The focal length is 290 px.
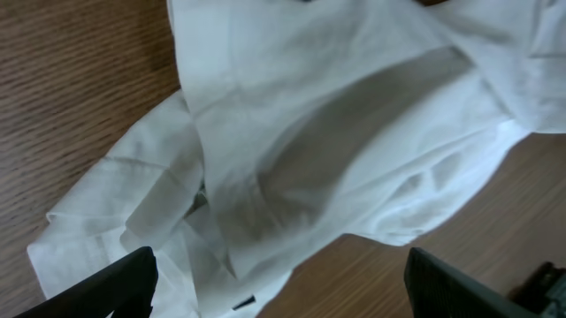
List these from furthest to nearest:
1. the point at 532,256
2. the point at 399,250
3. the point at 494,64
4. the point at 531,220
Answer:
the point at 532,256 → the point at 531,220 → the point at 399,250 → the point at 494,64

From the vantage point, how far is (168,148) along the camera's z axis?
135 mm

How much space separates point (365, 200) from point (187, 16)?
125 mm

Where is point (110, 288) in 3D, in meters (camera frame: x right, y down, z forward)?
(-0.043, 0.032, 0.070)

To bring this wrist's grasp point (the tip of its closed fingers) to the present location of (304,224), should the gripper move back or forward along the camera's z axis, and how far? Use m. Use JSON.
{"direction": "forward", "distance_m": 0.038}

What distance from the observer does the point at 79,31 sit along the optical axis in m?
0.111

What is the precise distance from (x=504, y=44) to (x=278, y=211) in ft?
0.655

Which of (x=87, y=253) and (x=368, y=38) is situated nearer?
(x=87, y=253)

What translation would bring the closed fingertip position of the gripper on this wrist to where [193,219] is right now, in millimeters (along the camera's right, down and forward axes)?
(-41, -6, 38)

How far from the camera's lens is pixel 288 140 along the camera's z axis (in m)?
0.155

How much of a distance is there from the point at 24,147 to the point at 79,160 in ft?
0.060

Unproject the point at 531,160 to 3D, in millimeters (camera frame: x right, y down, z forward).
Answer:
(259, 1, 296)

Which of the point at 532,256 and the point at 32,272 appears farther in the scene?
the point at 532,256

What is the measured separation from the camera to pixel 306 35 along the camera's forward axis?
15.2 cm

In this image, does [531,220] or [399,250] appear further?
[531,220]

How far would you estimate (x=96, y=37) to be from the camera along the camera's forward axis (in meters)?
0.114

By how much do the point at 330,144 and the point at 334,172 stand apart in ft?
0.056

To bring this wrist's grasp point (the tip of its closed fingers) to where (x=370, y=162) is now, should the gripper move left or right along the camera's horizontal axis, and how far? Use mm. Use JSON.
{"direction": "right", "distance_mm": 48}

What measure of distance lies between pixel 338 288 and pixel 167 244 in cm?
13.4

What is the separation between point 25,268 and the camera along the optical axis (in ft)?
0.397

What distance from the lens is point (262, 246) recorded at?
127mm

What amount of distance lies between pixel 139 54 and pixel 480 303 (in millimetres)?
142

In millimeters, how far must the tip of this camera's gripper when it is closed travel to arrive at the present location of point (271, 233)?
34

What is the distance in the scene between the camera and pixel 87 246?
0.407 ft

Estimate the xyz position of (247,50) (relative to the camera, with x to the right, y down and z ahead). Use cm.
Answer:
(-1.7, -5.2, 13.7)

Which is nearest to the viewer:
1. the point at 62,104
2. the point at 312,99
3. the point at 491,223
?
the point at 62,104

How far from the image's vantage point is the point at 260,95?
14.7 centimetres
